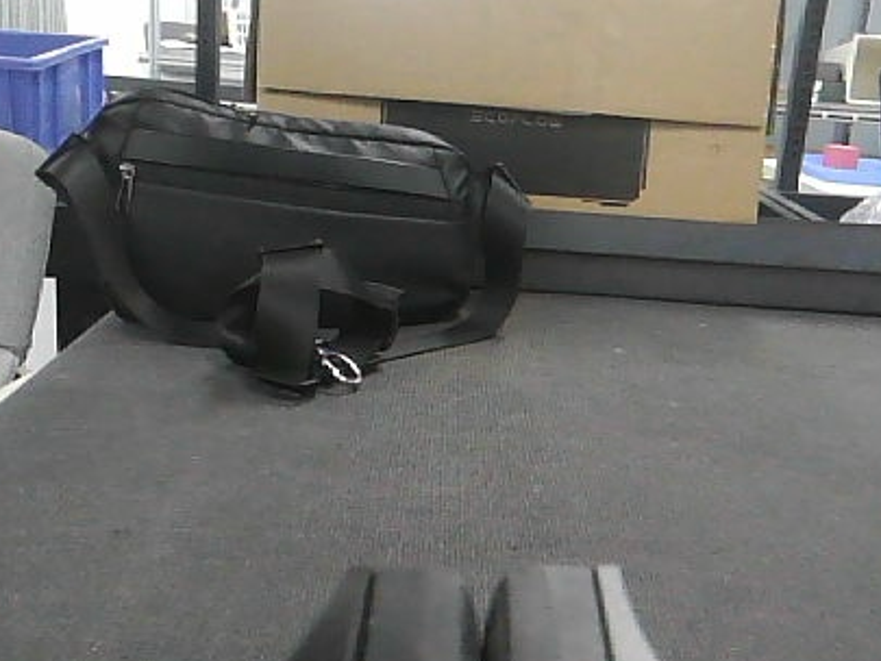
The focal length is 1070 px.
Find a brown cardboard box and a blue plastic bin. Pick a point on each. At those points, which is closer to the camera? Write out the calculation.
Brown cardboard box: pixel (614, 85), depth ≈ 93.3 cm
Blue plastic bin: pixel (35, 85), depth ≈ 146.6 cm
Compare the depths: 93.3 < 146.6
Closer to the camera: brown cardboard box
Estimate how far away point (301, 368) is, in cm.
66.1
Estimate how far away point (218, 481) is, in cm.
55.2
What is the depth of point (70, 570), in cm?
46.3
